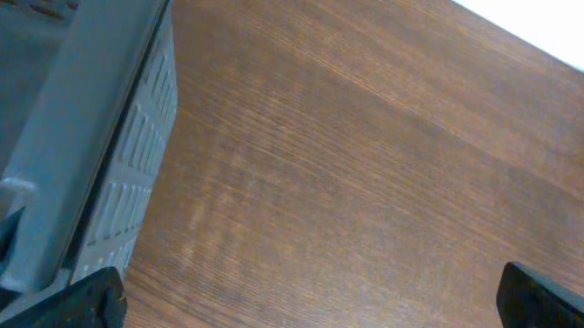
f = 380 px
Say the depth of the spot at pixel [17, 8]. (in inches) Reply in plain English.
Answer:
The scene depth at the spot at pixel [17, 8] is 13.4 inches.
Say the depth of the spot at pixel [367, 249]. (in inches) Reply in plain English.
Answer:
The scene depth at the spot at pixel [367, 249] is 14.9 inches.
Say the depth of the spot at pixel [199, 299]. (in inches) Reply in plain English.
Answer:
The scene depth at the spot at pixel [199, 299] is 13.8 inches.
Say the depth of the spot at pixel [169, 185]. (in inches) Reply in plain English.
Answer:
The scene depth at the spot at pixel [169, 185] is 14.2 inches.
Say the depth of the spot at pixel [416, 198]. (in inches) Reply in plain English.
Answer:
The scene depth at the spot at pixel [416, 198] is 15.4 inches.
